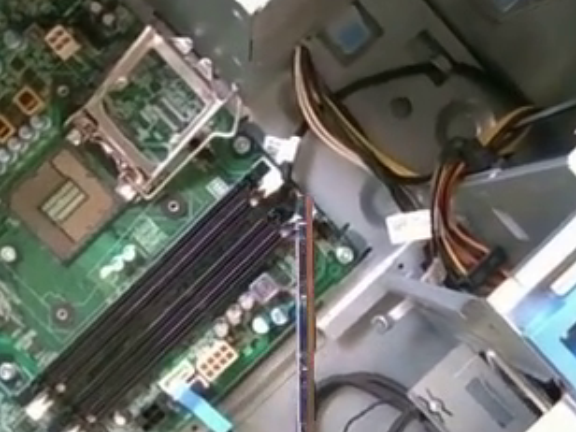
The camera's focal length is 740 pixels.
Can you tell how far the spot at <337, 358> is from the camera?
37.5 centimetres.

What's the length of the vector from the spot at <236, 111> to the spot at <537, 101>?
13.9 centimetres.

Would you say the spot at <511, 423> sits under 80 centimetres away from the camera?
Yep.

How far into the scene is the spot at <94, 165>, counting from the camera?
35.3 centimetres.

how far away is the spot at <537, 101> from the camera in this shot
35.3 centimetres.

how far the spot at <337, 358> from the spot at <511, 423>
9.2 centimetres.

From the camera, how far is the spot at <236, 111>?
33.7 centimetres.

